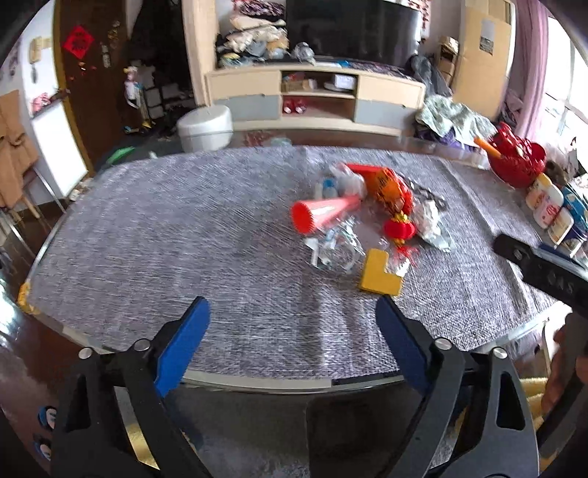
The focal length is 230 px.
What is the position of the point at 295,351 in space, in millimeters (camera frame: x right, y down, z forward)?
(0, 100, 179)

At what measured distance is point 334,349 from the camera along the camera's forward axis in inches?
7.07

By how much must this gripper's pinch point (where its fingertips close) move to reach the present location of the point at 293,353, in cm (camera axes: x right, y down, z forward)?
(-0.1, 6.7, 4.8)

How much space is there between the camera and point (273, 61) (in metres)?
1.25

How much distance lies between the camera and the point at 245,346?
0.18 meters

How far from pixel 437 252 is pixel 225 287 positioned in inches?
10.20

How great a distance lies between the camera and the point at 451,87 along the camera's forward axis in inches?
47.70

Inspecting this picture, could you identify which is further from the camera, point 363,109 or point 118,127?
point 118,127

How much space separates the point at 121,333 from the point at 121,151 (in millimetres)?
586

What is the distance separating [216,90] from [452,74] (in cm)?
182.2

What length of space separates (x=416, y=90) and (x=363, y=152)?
4.289 feet

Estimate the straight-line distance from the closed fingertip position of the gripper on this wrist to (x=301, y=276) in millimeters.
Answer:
102

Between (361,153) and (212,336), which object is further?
(361,153)

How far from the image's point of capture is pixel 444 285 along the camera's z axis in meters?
0.22

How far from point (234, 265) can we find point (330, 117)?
149.2 cm

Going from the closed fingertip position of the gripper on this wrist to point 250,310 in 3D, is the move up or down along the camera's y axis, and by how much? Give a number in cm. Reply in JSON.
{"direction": "down", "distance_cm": 3.6}

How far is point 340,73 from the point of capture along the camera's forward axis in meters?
1.19

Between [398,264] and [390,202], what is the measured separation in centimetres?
8.0

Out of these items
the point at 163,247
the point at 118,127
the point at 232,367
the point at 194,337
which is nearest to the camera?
the point at 194,337

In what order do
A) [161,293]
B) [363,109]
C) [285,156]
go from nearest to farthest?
[161,293]
[285,156]
[363,109]

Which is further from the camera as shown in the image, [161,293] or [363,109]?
[363,109]

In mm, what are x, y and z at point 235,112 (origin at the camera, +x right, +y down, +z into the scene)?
(-409, -848, 1340)

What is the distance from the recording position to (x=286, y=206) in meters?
0.31

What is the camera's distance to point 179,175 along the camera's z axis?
36.6 cm

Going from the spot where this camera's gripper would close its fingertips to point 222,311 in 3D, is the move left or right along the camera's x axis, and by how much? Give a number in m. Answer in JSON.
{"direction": "left", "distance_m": 0.070}

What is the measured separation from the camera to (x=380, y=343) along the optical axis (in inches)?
7.11

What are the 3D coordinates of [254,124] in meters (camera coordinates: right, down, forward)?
(-0.278, -0.778, 1.418)
